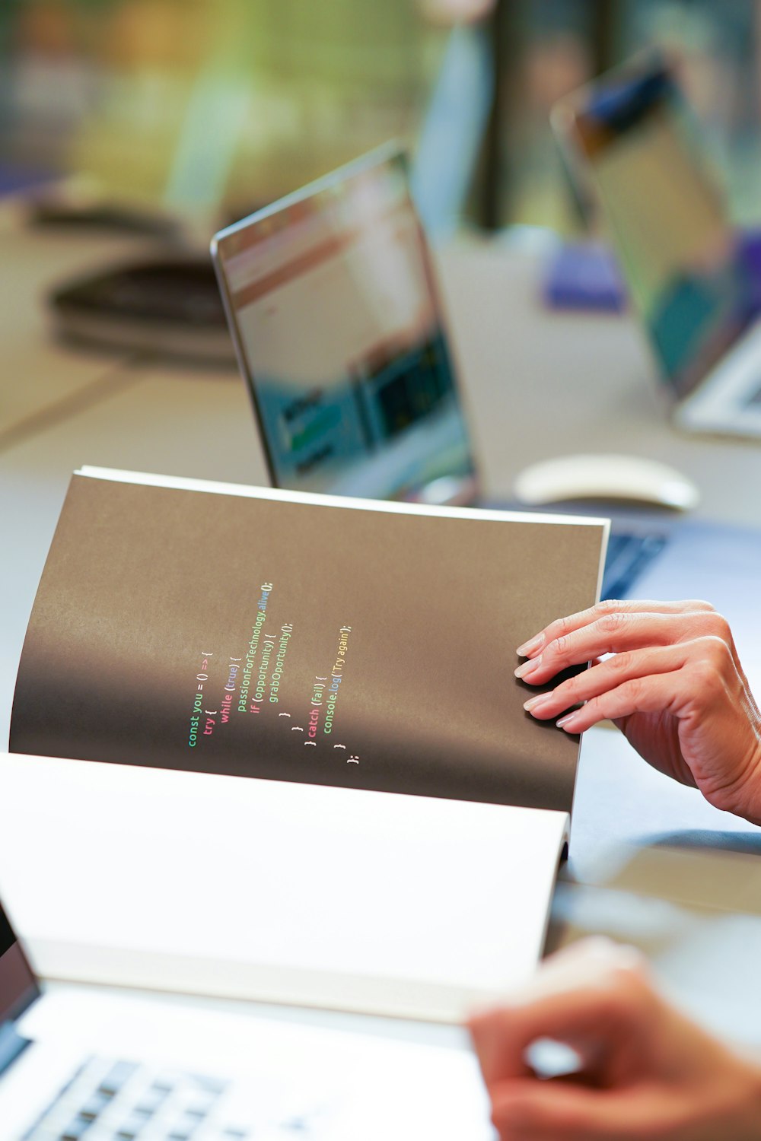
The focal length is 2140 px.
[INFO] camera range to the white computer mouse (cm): 131.5
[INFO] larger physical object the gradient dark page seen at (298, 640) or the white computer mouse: gradient dark page
